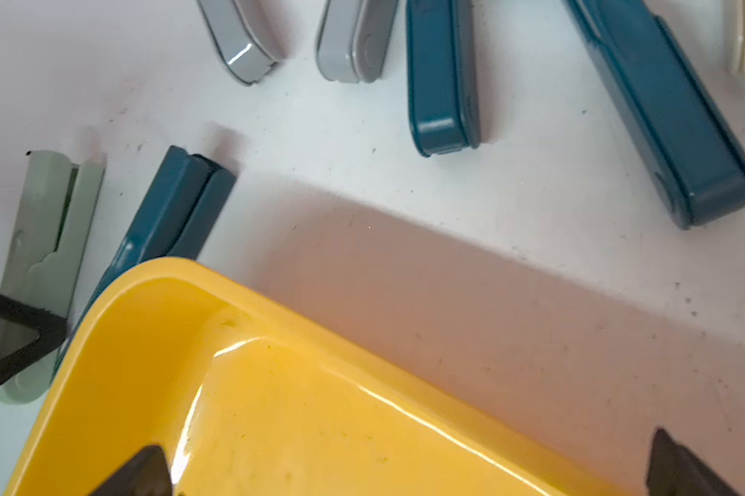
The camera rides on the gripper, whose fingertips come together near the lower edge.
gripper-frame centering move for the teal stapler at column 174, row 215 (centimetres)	left: 14.3 / down: 5.5
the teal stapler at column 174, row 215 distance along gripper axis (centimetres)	18.4
